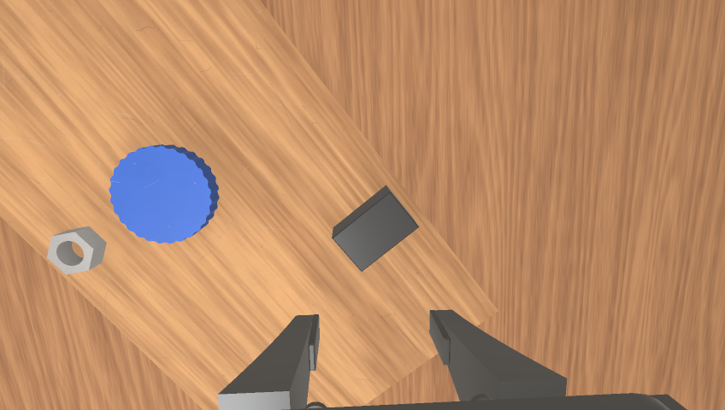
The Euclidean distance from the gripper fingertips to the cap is 161 mm.
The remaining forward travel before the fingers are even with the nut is 111 mm.
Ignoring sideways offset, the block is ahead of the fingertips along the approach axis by 90 mm.
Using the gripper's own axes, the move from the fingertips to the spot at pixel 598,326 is 176 mm right, 67 mm down and 119 mm forward.
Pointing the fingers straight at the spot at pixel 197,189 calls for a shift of 100 mm left and 39 mm up.
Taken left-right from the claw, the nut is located 189 mm left.
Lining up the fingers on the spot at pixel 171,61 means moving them 114 mm left and 115 mm up.
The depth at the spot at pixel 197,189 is 231 mm.
